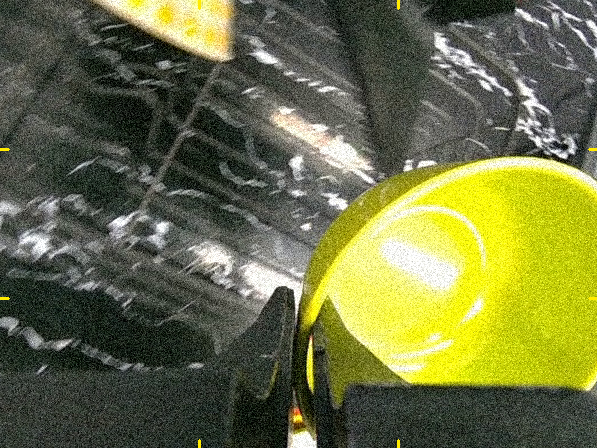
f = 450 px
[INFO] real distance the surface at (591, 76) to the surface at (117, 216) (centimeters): 56.4
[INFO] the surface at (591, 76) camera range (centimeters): 54.1
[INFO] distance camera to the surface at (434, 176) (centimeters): 11.0
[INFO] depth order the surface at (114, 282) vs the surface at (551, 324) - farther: surface at (114, 282)
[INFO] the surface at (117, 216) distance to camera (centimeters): 33.5
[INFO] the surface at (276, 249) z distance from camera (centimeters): 37.3
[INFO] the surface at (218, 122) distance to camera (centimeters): 37.2
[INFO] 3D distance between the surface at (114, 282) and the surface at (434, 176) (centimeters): 28.0
